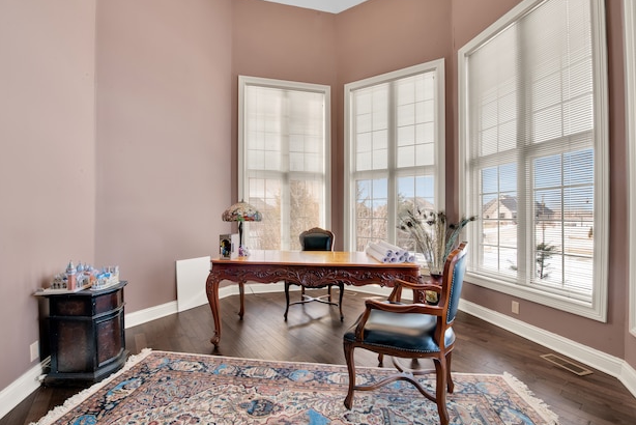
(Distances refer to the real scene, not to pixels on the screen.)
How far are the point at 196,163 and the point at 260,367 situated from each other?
8.77 ft

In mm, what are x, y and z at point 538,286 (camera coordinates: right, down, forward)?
(2113, 710, 2897)

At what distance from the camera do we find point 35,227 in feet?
6.83

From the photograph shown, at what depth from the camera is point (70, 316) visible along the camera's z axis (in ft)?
6.90

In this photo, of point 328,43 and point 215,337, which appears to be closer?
point 215,337

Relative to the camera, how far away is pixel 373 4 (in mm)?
4500

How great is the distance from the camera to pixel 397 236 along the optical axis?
4.40 meters

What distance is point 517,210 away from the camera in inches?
123

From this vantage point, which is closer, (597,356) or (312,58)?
(597,356)

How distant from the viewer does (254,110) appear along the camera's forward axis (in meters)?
4.55

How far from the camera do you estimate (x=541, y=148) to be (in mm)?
2905

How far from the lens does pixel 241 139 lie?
4415mm

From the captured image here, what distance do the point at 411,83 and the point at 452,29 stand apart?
2.56ft

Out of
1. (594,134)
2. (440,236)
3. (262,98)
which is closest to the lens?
(594,134)

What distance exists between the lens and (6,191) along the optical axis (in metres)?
1.84

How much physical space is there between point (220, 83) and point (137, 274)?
2.78 metres

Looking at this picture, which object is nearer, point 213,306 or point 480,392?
point 480,392

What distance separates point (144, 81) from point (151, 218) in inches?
60.0

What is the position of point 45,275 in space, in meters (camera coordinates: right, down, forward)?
(-2.03, 0.47, 2.19)

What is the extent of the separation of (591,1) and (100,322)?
14.8 ft

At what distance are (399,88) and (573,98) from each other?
7.25 ft

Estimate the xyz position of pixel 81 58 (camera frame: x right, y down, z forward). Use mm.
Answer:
(-2115, -1374, 2613)

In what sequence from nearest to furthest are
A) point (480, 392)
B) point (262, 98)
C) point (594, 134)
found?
point (480, 392)
point (594, 134)
point (262, 98)
